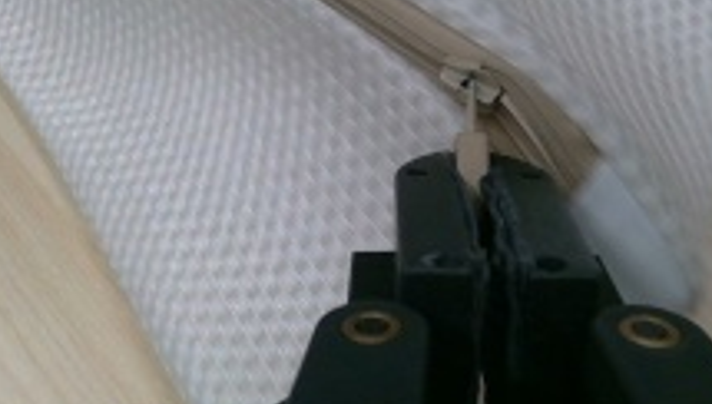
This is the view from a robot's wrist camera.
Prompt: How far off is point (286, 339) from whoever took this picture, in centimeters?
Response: 11.9

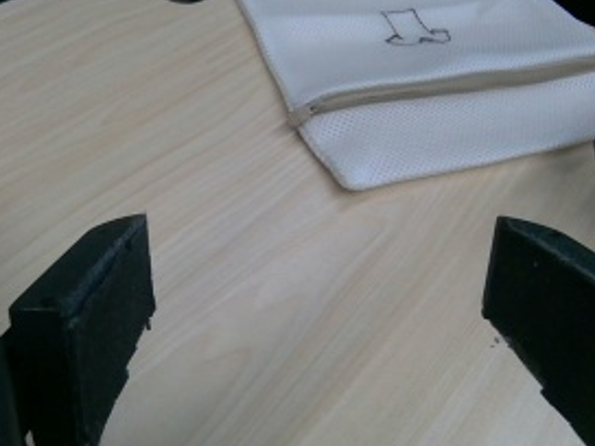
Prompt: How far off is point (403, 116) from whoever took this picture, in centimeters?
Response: 33.8

